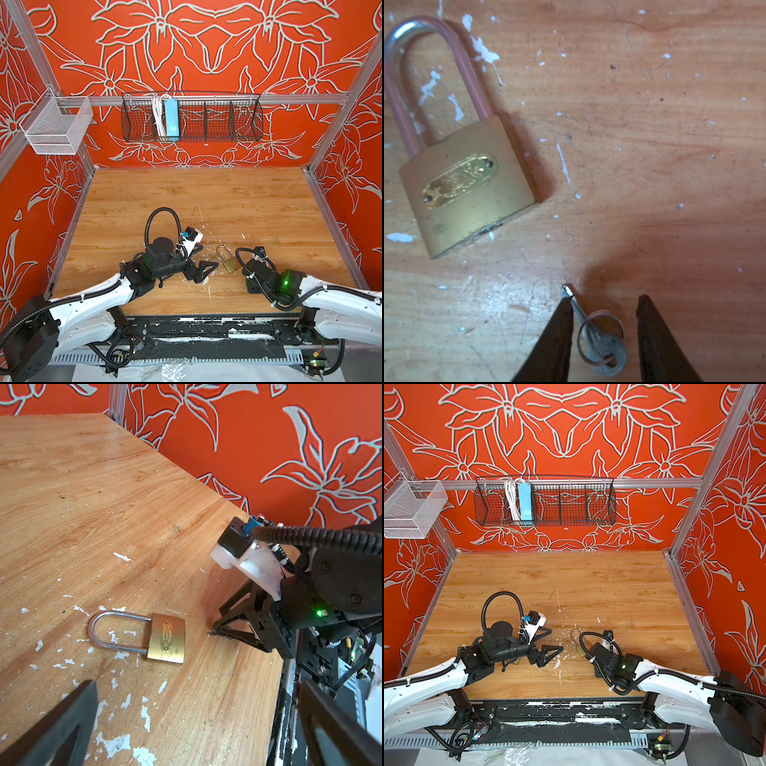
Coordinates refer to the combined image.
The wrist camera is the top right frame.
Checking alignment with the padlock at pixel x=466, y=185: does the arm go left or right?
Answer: left
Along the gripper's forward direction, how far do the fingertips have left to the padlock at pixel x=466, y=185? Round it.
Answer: 1 inch
